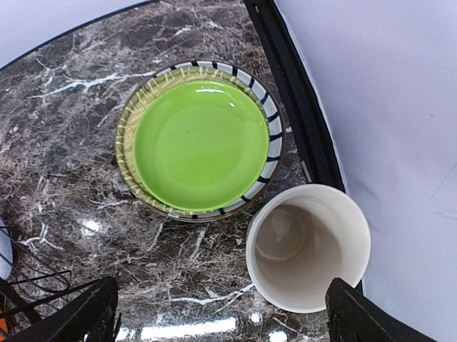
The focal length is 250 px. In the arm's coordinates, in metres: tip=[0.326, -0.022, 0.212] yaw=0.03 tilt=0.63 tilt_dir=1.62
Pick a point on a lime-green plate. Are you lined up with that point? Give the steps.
Lime-green plate: at (202, 139)
Spot straight below the gripper: (226, 244)
Gap right in the picture ≈ -0.025 m
Gap up in the picture ≈ 0.120 m
Picture right, in the arm's axes = (cos(yaw), sin(yaw)) = (cos(0.03), sin(0.03)) = (1.000, 0.030)
Picture up, in the arm's axes = (-sin(yaw), cos(yaw)) = (-0.030, 1.000)
Move = gap right × picture right + gap up × picture up = -0.025 × (1.000, 0.030) + 0.120 × (-0.030, 1.000) = (-0.029, 0.119) m
New position = tip + move = (0.326, -0.022) + (-0.029, 0.119) = (0.297, 0.097) m
Length of the move = √((-0.029)² + 0.119²) = 0.122 m
Lined up (within 0.02 m)? 0.122 ≥ 0.02, so no
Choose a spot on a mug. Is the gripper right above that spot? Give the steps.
Mug: at (308, 236)
Spot straight below the gripper: (226, 244)
Gap right in the picture ≈ 0.098 m
Gap up in the picture ≈ 0.007 m
Picture right, in the arm's axes = (cos(yaw), sin(yaw)) = (cos(0.03), sin(0.03)) = (1.000, 0.030)
Picture up, in the arm's axes = (-sin(yaw), cos(yaw)) = (-0.030, 1.000)
Move = gap right × picture right + gap up × picture up = 0.098 × (1.000, 0.030) + 0.007 × (-0.030, 1.000) = (0.098, 0.010) m
New position = tip + move = (0.326, -0.022) + (0.098, 0.010) = (0.424, -0.012) m
Length of the move = √(0.098² + 0.010²) = 0.099 m
Lined up (within 0.02 m)? 0.099 ≥ 0.02, so no
